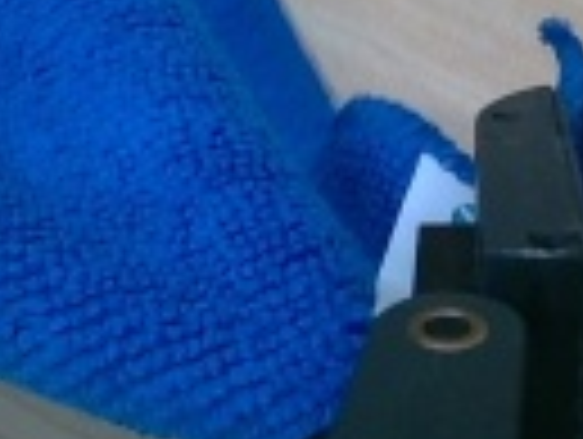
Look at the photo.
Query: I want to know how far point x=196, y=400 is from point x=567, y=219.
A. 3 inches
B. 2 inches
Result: B
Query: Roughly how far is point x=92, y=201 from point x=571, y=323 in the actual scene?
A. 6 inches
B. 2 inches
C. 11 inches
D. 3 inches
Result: D
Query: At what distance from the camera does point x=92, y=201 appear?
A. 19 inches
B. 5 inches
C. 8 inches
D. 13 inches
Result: B
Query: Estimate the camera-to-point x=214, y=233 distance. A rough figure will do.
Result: 5 inches
